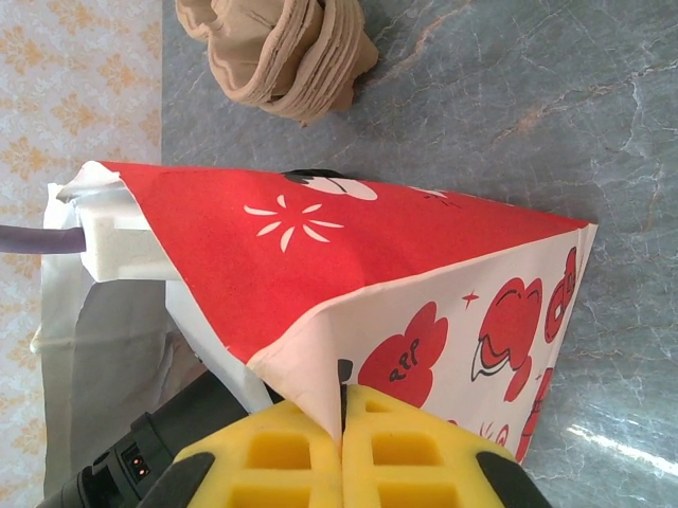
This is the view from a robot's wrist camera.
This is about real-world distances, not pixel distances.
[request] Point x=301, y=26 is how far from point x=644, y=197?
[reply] Approx. 24.0 cm.
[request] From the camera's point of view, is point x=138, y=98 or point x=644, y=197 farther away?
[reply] Point x=138, y=98.
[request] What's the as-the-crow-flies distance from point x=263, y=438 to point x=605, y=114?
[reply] Approx. 28.0 cm.
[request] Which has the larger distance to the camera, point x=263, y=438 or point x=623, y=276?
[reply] Point x=623, y=276.
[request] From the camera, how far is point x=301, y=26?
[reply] Approx. 27.4 cm.
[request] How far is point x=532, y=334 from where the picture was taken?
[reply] Approx. 19.9 cm.
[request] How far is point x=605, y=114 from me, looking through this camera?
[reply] Approx. 25.4 cm.
